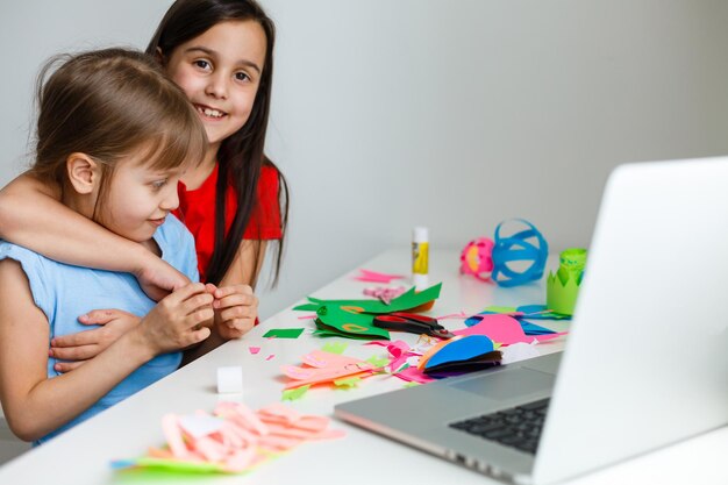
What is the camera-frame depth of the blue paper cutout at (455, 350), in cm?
98.1
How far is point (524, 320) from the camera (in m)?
1.371
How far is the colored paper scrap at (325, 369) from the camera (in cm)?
98.1
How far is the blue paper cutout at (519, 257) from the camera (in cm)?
168.9
